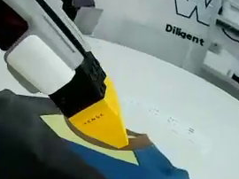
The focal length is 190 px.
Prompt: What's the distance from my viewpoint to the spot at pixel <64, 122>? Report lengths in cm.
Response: Around 25.7 cm.

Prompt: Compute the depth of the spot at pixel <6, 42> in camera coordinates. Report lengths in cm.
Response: Around 8.4 cm.

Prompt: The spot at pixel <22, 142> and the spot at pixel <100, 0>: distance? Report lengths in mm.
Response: Around 2680 mm.

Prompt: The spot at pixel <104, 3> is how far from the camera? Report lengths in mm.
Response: Around 2495 mm.

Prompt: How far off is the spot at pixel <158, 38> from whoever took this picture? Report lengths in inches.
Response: Around 41.8 in.

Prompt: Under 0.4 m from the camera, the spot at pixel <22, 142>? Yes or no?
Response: Yes.

